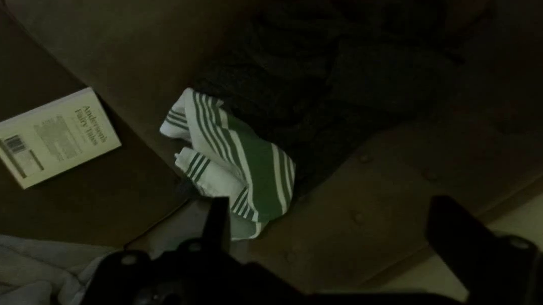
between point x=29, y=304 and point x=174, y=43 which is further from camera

point x=29, y=304

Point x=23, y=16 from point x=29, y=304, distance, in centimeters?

59.2cm

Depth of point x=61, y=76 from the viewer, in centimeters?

69.1cm

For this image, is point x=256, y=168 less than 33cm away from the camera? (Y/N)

N

